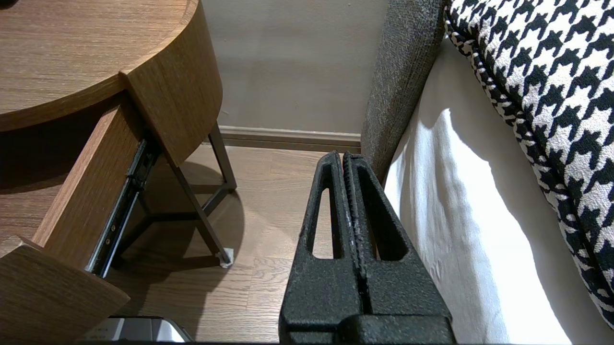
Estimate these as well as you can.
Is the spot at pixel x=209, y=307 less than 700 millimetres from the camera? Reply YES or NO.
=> NO
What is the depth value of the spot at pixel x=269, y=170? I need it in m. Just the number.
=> 1.328
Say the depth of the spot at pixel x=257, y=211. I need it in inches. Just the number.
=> 47.2
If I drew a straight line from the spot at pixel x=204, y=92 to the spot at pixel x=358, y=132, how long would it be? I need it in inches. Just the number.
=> 35.9
